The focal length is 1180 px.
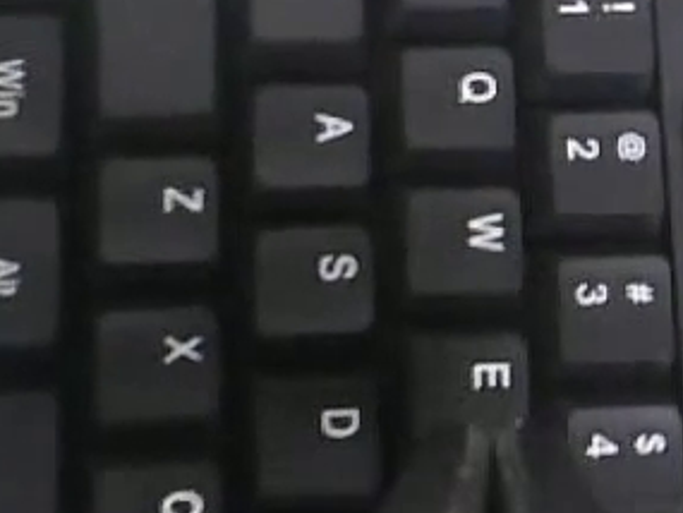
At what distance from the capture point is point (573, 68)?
0.494 ft

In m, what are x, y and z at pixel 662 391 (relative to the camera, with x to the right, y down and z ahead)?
(0.040, 0.017, 0.146)

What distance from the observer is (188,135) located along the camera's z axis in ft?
0.50

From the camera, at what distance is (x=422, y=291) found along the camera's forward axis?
0.483ft

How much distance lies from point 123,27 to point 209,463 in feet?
0.18

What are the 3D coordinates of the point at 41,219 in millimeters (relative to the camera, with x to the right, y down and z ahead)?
(-37, -5, 151)

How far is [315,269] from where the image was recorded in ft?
0.49

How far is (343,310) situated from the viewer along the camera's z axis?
14.7 cm

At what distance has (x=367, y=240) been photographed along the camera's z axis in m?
0.15

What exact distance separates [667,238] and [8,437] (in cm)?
8.5

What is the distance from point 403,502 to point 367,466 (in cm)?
4.7

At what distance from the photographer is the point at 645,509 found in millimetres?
142

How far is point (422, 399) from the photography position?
0.15 m

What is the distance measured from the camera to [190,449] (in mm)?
147

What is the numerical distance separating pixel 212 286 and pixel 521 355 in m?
0.04

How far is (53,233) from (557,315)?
0.207ft

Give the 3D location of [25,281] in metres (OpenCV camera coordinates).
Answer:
(-0.038, 0.003, 0.150)
